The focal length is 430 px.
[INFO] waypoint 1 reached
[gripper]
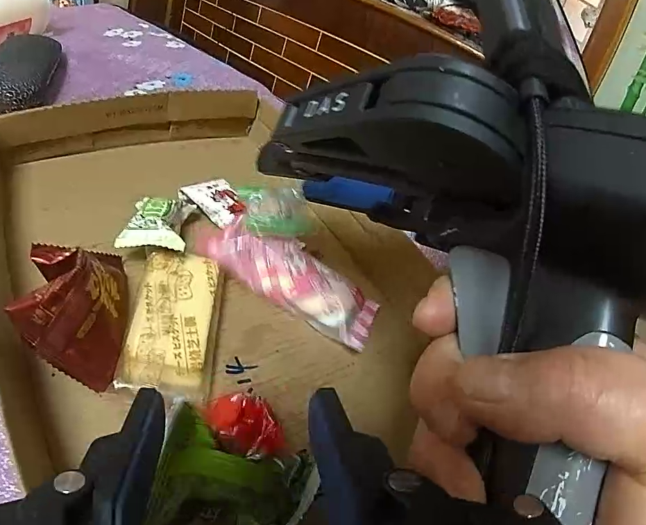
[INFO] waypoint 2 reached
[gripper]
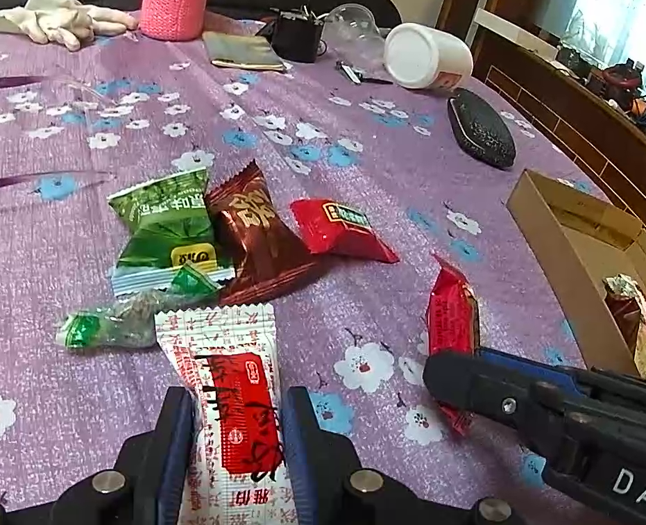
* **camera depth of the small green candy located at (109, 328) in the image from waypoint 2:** 14.1 centimeters.
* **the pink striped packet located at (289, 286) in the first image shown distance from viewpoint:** 21.0 centimeters.
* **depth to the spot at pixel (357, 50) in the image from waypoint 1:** 84.7 centimeters.
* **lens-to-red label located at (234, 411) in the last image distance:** 10.9 centimeters.
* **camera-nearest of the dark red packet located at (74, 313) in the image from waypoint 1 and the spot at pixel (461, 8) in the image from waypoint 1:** The dark red packet located at (74, 313) in the image from waypoint 1.
